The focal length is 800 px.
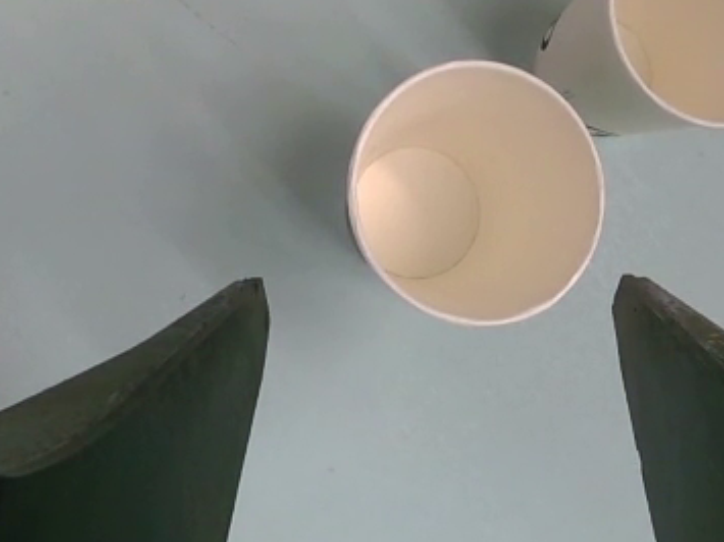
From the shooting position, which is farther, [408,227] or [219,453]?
[408,227]

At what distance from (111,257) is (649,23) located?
0.259m

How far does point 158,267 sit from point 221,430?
0.241 metres

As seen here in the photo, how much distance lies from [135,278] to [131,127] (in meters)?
0.064

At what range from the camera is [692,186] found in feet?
1.276

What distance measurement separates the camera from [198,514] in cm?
11.4

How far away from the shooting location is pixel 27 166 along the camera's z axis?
1.130 feet

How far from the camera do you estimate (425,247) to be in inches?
14.34

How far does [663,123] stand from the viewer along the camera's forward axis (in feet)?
0.939

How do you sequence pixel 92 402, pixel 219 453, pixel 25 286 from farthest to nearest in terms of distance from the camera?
pixel 25 286 > pixel 219 453 > pixel 92 402

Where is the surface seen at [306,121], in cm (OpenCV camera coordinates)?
(-2.5, -6.8, 36.0)

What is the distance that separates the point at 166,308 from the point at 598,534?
226 millimetres

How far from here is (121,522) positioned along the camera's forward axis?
0.292 feet

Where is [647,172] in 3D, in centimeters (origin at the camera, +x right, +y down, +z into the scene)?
(14.3, -4.9, 38.5)

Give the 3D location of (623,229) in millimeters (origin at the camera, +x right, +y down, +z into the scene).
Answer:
(129, -20, 383)

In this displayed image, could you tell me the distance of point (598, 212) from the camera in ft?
0.869

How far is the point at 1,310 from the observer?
34.4 cm

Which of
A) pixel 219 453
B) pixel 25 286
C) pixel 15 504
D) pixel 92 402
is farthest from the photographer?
pixel 25 286

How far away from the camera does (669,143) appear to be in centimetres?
38.7

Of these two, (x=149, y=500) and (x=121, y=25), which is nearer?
(x=149, y=500)

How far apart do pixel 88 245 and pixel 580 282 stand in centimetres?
22.2

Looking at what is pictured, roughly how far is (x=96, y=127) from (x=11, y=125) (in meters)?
0.033

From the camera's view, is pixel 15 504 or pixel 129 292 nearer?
pixel 15 504
